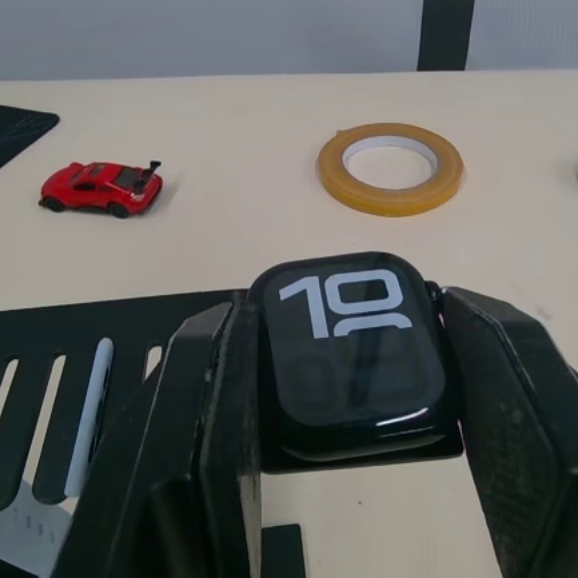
If this photo were printed on thin paper and viewed from the back against a light, which side would the red toy car be on, right or left?
=> right
Approaching the yellow tape roll to sweep it apart from the red toy car: come at it from the left or right, in camera terms?
=> left
Suppose the image were accidentally flipped top-to-bottom. On which side of centre would the yellow tape roll then be, right or left?
=> right
